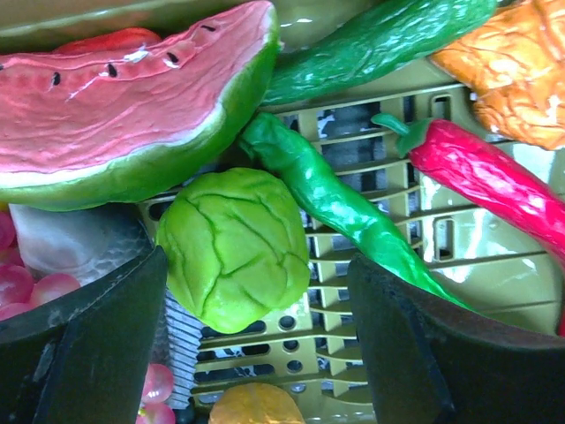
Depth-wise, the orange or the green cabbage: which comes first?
The green cabbage.
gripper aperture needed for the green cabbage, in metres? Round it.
About 0.06 m.
